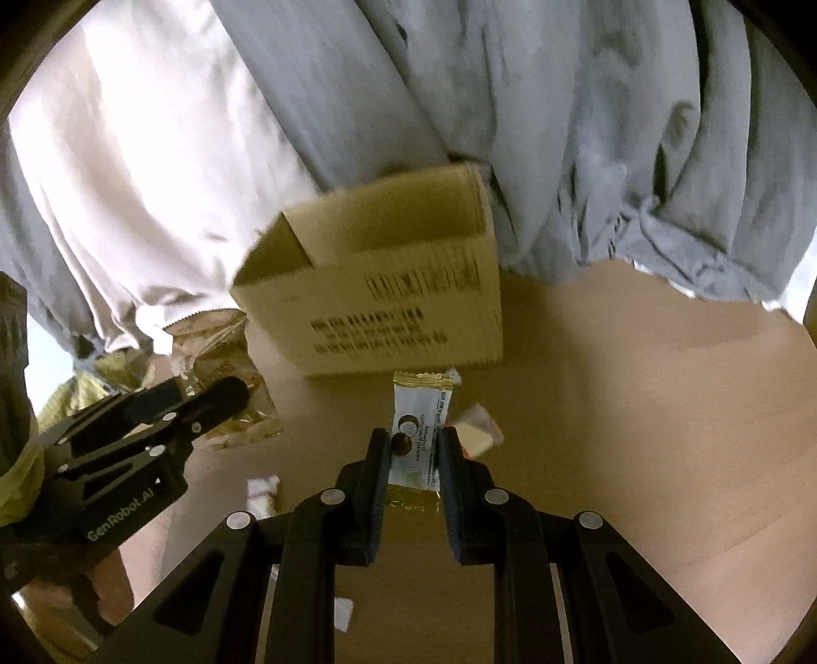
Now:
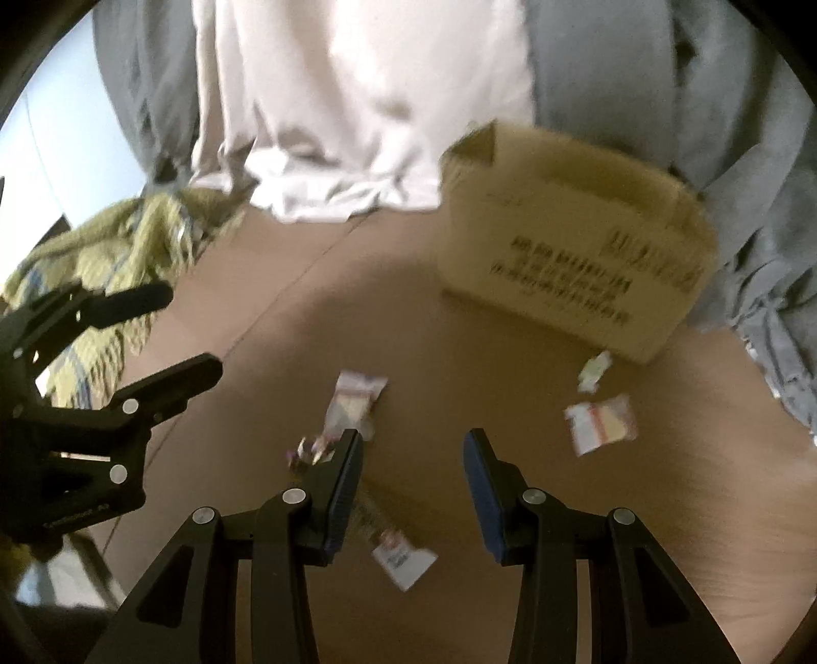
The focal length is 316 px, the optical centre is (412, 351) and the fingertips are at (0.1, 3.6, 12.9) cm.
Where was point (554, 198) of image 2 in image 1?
[310, 282]
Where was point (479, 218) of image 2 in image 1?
[281, 322]
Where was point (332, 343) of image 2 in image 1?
[237, 461]
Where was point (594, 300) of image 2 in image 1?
[405, 336]
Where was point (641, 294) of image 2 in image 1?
[437, 312]
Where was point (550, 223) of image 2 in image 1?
[324, 300]
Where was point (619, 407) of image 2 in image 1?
[478, 416]
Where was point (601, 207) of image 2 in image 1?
[345, 268]
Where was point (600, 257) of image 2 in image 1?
[378, 304]
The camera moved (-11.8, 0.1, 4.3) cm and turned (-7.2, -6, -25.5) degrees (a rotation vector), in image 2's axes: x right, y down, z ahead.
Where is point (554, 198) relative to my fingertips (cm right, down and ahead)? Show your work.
Match in image 1: (310, 282)
Lens distortion: too large to triangulate
Depth ≈ 18.5 cm
Right of the camera ≈ 9.9 cm
Down from the camera ≈ -10.6 cm
From the fingertips = (right, down, depth) - fingertips = (9.9, -10.6, 18.5) - (0.1, 3.6, 12.9) = (9.8, -14.2, 5.6) cm
Is that point where the fingertips would close? no
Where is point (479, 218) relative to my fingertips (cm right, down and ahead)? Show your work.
Match in image 1: (281, 322)
Lens distortion: too large to triangulate
Depth ≈ 23.3 cm
Right of the camera ≈ 5.4 cm
Down from the camera ≈ -10.6 cm
From the fingertips = (right, down, depth) - fingertips = (5.4, -10.6, 23.3) - (0.1, 3.6, 12.9) = (5.3, -14.2, 10.4) cm
Is that point where the fingertips would close? no
